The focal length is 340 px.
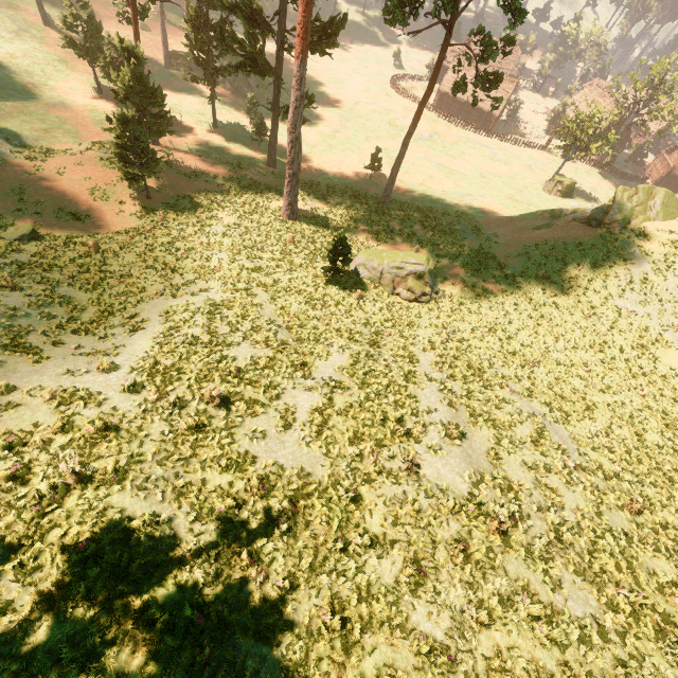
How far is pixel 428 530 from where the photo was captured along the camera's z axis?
30.6 ft

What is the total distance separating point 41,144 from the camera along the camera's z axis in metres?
28.1

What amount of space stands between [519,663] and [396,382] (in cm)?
942

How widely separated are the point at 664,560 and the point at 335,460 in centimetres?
1147

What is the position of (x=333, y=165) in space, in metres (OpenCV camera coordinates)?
(-0.69, -20.60, 40.31)

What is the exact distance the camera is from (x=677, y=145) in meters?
61.6

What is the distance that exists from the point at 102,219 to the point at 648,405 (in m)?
35.5

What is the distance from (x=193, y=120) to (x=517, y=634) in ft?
160

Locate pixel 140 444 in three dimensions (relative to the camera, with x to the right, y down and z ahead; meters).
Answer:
(-5.54, 2.94, 9.45)

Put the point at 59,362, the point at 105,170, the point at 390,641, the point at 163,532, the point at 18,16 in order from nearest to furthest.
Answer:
the point at 390,641, the point at 163,532, the point at 59,362, the point at 105,170, the point at 18,16

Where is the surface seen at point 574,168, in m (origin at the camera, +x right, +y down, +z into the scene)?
(40.31, -29.07, 57.97)

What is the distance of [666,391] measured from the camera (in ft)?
60.9

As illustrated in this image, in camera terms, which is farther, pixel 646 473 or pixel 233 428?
pixel 646 473

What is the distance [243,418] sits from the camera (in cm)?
1134

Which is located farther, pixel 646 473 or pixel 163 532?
pixel 646 473

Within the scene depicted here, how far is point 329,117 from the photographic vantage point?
49.8 m

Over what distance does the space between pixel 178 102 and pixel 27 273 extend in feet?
116

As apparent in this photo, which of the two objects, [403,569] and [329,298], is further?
[329,298]

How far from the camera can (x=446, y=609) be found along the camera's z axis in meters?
7.83

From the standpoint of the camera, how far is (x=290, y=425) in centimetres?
1154

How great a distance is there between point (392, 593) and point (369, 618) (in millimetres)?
824

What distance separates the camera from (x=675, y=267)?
23.1m

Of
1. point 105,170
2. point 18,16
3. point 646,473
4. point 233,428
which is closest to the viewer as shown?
point 233,428
